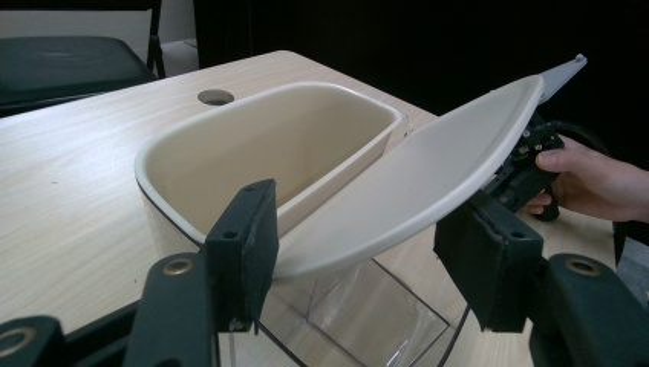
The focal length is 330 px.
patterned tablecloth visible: No.
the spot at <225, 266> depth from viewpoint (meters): 0.071
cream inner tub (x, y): <283, 149>
